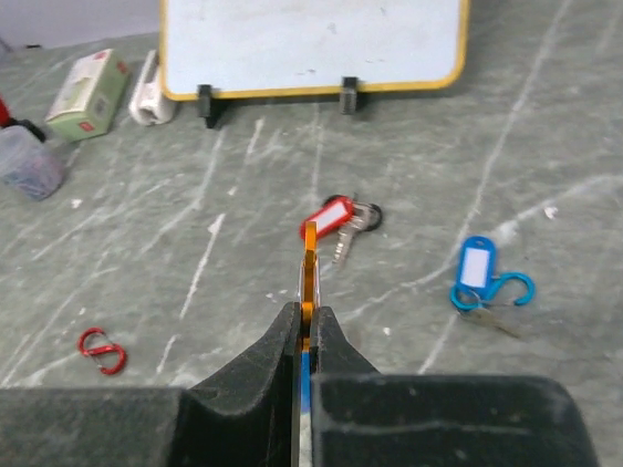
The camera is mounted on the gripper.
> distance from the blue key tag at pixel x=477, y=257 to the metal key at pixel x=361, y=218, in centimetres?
Close to 9.0 centimetres.
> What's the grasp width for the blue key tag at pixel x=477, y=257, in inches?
Around 0.9 inches across.
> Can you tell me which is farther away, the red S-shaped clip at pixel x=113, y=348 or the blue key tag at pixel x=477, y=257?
Probably the red S-shaped clip.
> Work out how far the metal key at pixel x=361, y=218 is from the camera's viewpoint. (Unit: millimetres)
Depth: 331 millimetres.
